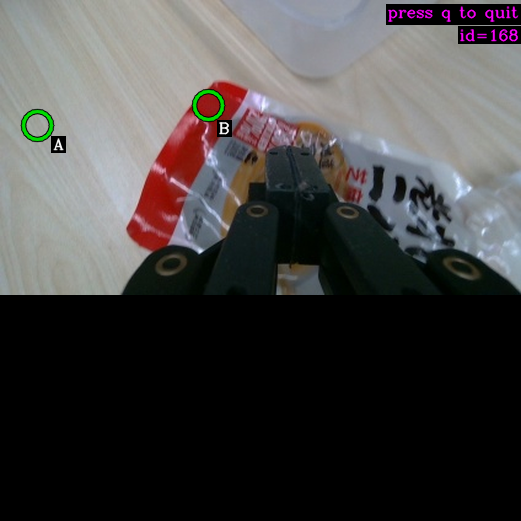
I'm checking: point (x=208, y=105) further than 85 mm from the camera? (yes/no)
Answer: Yes
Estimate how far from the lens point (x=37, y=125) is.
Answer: About 153 mm
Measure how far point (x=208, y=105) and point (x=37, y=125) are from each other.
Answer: About 102 mm
